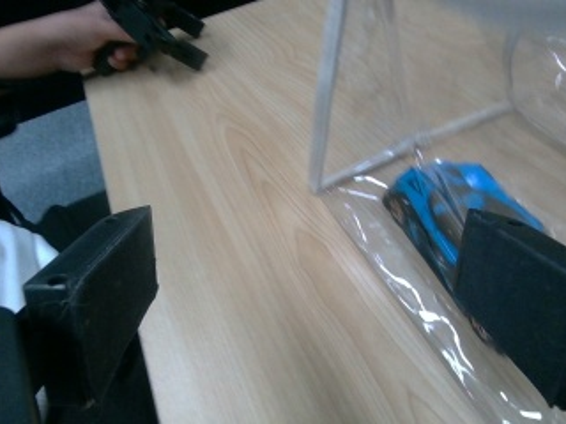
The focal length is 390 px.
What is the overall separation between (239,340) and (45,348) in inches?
7.12

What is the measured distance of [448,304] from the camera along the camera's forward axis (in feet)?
0.772

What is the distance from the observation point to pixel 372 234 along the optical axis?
276mm

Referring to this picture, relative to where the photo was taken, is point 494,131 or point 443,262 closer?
point 443,262

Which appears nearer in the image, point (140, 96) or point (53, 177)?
point (140, 96)

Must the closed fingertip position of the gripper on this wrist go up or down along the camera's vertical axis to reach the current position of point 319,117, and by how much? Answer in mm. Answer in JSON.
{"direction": "up", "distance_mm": 71}

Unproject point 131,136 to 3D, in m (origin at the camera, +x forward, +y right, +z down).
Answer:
(0.390, -0.157, -0.078)

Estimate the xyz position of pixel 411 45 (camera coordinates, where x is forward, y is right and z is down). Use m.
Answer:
(0.449, 0.147, -0.193)

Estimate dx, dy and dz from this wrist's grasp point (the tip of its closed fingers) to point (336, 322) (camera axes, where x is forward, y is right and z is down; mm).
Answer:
(122, 29, 61)

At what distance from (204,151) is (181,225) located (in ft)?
0.298

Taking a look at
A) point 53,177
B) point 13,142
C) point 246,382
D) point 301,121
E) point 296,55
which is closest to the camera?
point 246,382

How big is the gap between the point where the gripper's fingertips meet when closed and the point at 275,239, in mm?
170

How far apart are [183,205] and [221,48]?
0.925ft

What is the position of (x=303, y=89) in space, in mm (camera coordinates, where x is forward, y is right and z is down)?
(415, 21, -132)

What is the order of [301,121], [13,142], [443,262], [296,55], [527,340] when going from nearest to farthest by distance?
[527,340]
[443,262]
[301,121]
[296,55]
[13,142]

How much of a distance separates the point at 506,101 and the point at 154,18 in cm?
37.5

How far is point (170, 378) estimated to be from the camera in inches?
8.70

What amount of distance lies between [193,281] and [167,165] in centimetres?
13.6

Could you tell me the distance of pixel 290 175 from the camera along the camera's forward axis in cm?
32.5

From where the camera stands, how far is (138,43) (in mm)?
465

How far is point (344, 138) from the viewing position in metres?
0.350

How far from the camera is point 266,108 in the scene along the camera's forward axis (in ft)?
1.302

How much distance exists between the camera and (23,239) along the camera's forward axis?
33.1 centimetres

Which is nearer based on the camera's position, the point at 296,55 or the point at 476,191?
the point at 476,191

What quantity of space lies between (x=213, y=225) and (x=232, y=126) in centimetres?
12.9

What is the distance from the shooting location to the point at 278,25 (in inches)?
20.78

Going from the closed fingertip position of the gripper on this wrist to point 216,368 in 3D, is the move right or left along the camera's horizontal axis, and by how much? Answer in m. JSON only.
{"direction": "left", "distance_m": 0.043}
